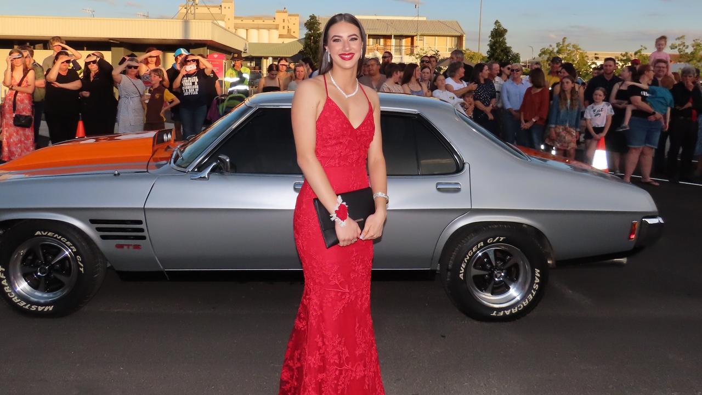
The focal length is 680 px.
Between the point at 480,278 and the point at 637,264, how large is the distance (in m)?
2.44

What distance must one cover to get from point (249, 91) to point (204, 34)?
2897 centimetres

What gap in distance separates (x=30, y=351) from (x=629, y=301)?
4.19 m

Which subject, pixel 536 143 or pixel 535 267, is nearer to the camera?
pixel 535 267

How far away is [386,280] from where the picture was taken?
461 cm

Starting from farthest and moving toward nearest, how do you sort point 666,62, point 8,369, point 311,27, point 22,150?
point 311,27, point 666,62, point 22,150, point 8,369

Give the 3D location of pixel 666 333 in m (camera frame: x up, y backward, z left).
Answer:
(-0.90, -4.53, -2.09)

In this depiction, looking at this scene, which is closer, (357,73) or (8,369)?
(357,73)

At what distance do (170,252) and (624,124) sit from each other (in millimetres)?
8484

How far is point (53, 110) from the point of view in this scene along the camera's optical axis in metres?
9.47

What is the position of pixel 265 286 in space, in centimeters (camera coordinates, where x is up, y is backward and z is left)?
(-69, -536, 67)

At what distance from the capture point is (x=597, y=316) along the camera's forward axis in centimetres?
486

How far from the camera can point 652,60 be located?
41.3ft

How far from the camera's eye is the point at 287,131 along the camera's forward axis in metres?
4.50

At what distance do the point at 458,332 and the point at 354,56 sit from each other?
234 cm

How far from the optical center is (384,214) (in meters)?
2.87

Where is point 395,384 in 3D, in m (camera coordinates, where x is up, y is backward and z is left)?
(-1.01, -3.69, -0.24)

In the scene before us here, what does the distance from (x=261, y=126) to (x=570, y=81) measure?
264 inches

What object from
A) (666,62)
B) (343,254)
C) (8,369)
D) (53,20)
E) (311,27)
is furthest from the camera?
(311,27)

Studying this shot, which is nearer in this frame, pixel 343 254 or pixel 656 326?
pixel 343 254

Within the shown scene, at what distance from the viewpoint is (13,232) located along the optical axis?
434 cm

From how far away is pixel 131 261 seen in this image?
14.4 ft

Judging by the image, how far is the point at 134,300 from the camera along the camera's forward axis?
495 centimetres
